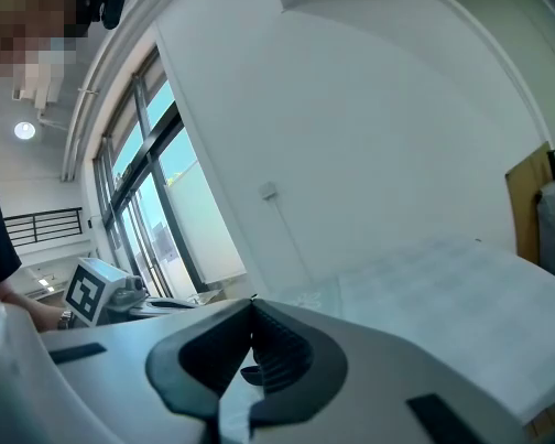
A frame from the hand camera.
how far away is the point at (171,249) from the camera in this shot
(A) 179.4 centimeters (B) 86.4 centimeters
A
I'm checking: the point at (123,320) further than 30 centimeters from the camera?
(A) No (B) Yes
A
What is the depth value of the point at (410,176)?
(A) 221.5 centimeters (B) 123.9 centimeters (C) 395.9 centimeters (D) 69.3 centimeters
D
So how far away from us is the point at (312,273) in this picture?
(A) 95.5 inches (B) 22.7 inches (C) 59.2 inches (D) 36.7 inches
D
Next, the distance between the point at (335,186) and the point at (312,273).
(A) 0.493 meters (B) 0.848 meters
A
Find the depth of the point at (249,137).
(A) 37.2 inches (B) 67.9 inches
A
